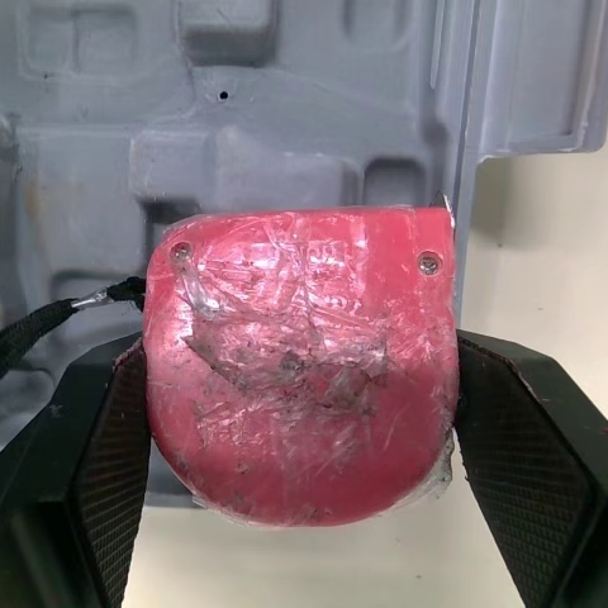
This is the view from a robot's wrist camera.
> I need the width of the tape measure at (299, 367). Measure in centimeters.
approximately 5.4 cm
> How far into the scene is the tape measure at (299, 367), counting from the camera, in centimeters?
approximately 8.4 cm
